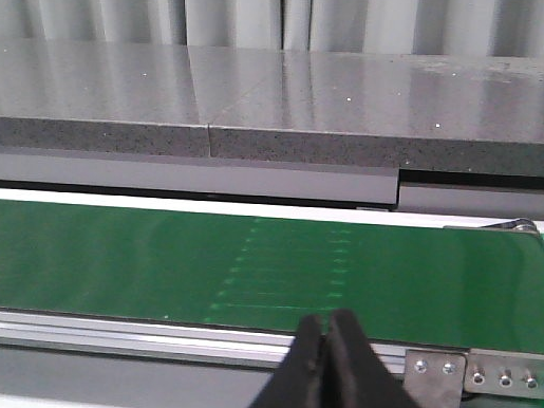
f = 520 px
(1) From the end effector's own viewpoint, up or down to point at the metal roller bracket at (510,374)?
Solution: down
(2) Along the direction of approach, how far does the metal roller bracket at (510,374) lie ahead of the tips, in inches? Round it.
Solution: 6
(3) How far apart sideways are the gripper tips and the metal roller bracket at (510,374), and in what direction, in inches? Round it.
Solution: right: 4
